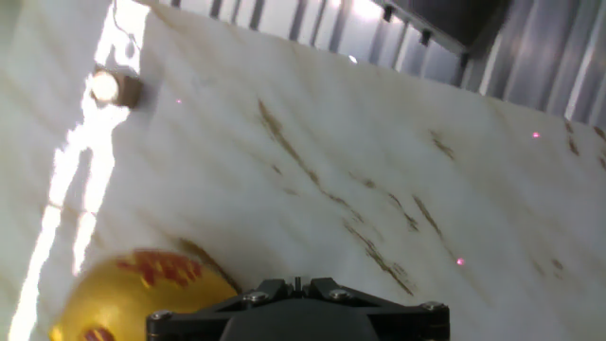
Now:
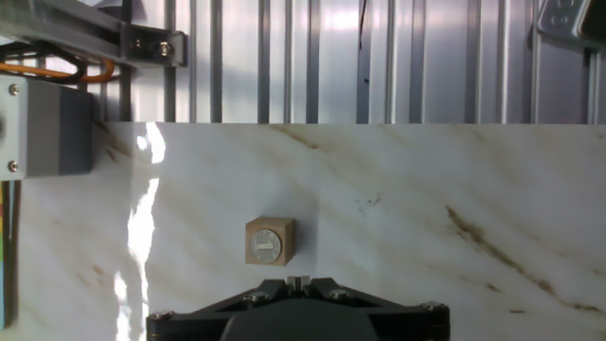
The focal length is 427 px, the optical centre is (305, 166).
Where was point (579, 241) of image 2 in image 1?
[345, 149]
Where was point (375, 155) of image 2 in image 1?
[217, 46]
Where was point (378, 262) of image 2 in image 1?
[198, 131]
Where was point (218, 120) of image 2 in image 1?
out of view
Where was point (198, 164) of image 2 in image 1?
[75, 15]
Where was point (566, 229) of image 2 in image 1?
[338, 138]
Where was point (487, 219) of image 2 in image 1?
[285, 117]
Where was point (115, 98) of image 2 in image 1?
out of view
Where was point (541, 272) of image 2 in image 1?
[312, 165]
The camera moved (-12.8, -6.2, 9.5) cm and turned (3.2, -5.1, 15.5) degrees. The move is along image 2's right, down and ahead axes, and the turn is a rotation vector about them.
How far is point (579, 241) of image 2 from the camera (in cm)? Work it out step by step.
In image 1: (345, 149)
Lens distortion: small
With the camera's turn undone = (345, 149) rotated by (-3.2, 5.1, -15.5) degrees = (380, 157)
Disparity in x = 380 - 579 = -199 px
Pixels from centre = 380 - 305 = 75 px
Depth = (focal length * move right - pixels from centre * move ahead) / disparity = (427 * (-12.8) - 75 * 9.5) / (-199) = (-5465.6 - 712.5) / (-199) = -6178.1 / (-199) = 31.0 cm
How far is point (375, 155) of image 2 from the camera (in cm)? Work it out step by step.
In image 1: (217, 46)
Lens distortion: small
With the camera's turn undone = (217, 46) rotated by (-3.2, 5.1, -15.5) degrees = (232, 95)
Disparity in x = 232 - 375 = -143 px
Pixels from centre = 232 - 305 = -73 px
Depth = (focal length * move right - pixels from centre * move ahead) / disparity = (427 * (-12.8) - (-73) * 9.5) / (-143) = (-5465.6 - (-693.5)) / (-143) = -4772.1 / (-143) = 33.4 cm
